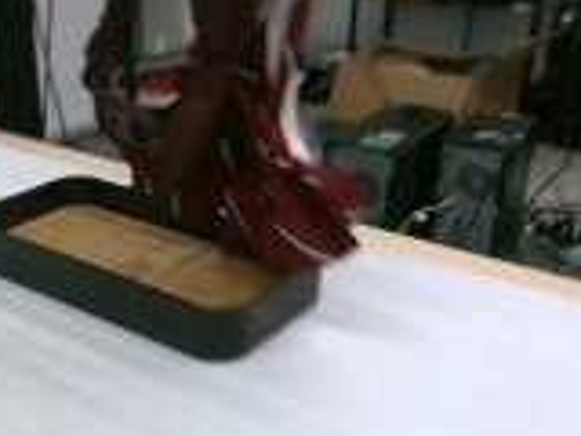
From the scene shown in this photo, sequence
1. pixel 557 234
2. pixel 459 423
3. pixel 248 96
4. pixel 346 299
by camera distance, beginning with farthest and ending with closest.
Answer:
pixel 557 234 → pixel 346 299 → pixel 248 96 → pixel 459 423

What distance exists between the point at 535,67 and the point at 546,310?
254.2cm

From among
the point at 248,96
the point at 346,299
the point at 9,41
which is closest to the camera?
the point at 248,96

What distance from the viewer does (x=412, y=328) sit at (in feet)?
1.34

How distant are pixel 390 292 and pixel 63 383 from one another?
188 millimetres

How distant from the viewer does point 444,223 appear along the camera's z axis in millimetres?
1848

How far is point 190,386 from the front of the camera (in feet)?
1.15

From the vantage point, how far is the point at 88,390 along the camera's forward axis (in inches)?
13.42

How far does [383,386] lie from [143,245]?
0.590 ft

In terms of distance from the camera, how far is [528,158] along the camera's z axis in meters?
1.94

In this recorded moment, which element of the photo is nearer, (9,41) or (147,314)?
(147,314)

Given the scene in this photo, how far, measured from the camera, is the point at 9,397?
33.3cm

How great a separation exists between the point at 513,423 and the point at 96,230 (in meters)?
0.27

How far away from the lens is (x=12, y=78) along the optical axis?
1.43 meters

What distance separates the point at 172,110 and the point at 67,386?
0.459 feet

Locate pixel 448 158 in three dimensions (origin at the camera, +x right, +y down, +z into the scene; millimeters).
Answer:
(341, -128, 1812)

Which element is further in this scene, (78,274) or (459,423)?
(78,274)

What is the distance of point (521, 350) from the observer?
393 millimetres

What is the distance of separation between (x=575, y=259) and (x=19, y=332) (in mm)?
1835

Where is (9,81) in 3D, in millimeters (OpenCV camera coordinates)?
(-519, -251, 1426)

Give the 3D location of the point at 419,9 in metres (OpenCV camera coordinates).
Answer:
(0.506, -0.837, 3.354)

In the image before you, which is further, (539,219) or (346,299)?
(539,219)

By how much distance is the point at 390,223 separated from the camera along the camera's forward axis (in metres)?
1.74
